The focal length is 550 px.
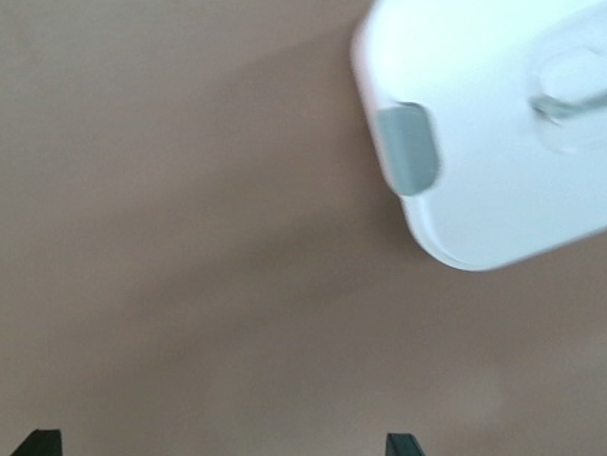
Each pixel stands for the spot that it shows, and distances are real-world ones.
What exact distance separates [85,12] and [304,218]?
0.904 feet

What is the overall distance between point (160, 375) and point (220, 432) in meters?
0.10

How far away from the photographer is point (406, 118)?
1.286ft

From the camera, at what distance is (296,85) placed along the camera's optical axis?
0.52 meters

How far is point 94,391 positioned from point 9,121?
28.8 cm

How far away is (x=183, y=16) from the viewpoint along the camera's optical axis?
0.48 metres

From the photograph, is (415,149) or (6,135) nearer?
(415,149)

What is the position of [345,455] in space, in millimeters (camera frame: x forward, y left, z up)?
(655, -50, -272)

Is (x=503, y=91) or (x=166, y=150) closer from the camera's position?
(x=503, y=91)

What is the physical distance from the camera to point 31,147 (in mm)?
482

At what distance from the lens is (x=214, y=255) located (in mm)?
548

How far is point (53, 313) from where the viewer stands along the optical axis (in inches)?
20.87

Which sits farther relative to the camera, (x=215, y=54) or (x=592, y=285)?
(x=592, y=285)

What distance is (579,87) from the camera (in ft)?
1.35

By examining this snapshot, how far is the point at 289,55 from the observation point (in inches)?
19.95

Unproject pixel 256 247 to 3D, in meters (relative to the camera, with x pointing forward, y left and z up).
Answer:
(0.555, 0.048, -0.019)

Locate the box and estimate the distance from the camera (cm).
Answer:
(553,78), 40.7 cm

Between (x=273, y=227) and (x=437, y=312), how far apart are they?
0.21 metres
